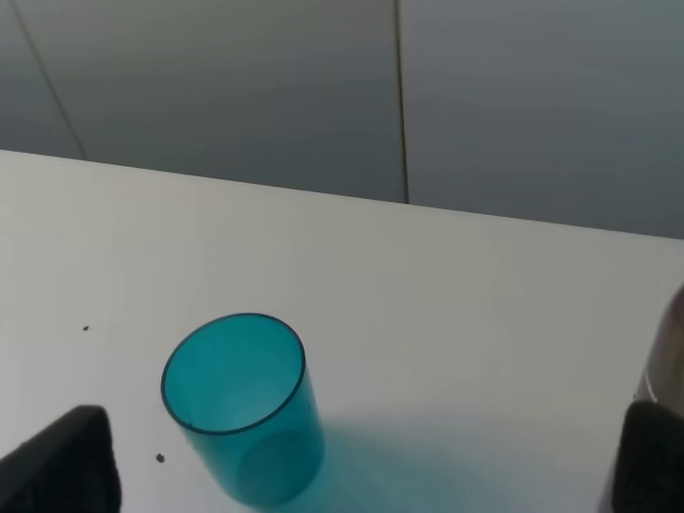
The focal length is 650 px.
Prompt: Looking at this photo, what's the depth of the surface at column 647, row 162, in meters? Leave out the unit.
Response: 0.571

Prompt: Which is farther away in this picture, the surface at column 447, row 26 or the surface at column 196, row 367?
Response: surface at column 447, row 26

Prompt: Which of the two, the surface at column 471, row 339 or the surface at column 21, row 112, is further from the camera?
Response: surface at column 21, row 112

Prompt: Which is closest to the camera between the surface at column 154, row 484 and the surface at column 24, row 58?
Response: surface at column 154, row 484

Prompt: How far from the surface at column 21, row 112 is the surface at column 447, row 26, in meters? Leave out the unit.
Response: 0.502

